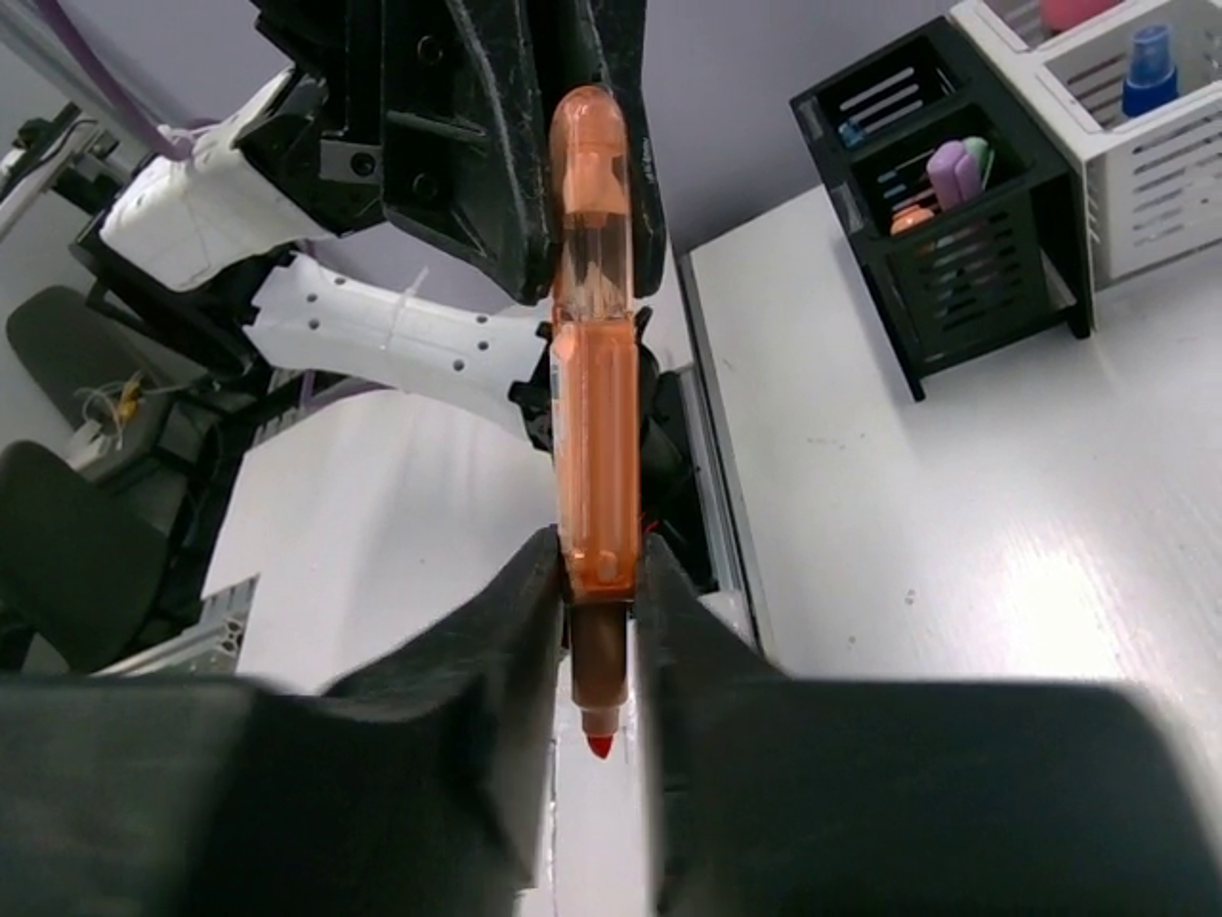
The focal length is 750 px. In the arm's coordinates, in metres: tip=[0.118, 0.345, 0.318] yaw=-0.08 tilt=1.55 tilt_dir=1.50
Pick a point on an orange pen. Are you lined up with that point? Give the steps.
Orange pen: pixel (596, 425)
Where the gripper would land, going straight down: (927, 839)
Gap right in the image ~ 0.017 m (measured parallel to the ground, though from here the point appears left of the landing spot)
Gap up in the image ~ 0.003 m
Image right, in the arm's axes = (cos(yaw), sin(yaw)) = (cos(-0.08), sin(-0.08)) = (0.997, -0.080)
Image up, in the arm's axes = (-sin(yaw), cos(yaw)) = (0.080, 0.997)
Move = gap right * image right + gap up * image up = 0.017 * (0.997, -0.080) + 0.003 * (0.080, 0.997) = (0.017, 0.002) m
New position = tip + move = (0.118, 0.345) + (0.017, 0.002) = (0.135, 0.347) m
Distance to move = sqrt(0.017**2 + 0.002**2) = 0.017 m
Lined up (within 0.02 m)? 0.017 < 0.02, so yes
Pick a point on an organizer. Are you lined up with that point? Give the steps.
Organizer: pixel (995, 272)
Where the gripper would land, going straight down: (927, 839)
Gap right in the image ~ 0.118 m
Gap up in the image ~ 0.266 m
Image right, in the arm's axes = (cos(yaw), sin(yaw)) = (cos(-0.08), sin(-0.08)) = (0.997, -0.080)
Image up, in the arm's axes = (-sin(yaw), cos(yaw)) = (0.080, 0.997)
Move = gap right * image right + gap up * image up = 0.118 * (0.997, -0.080) + 0.266 * (0.080, 0.997) = (0.139, 0.256) m
New position = tip + move = (0.118, 0.345) + (0.139, 0.256) = (0.257, 0.601) m
Distance to move = sqrt(0.139**2 + 0.256**2) = 0.291 m
Lined up (within 0.02 m)? 0.291 >= 0.02, so no
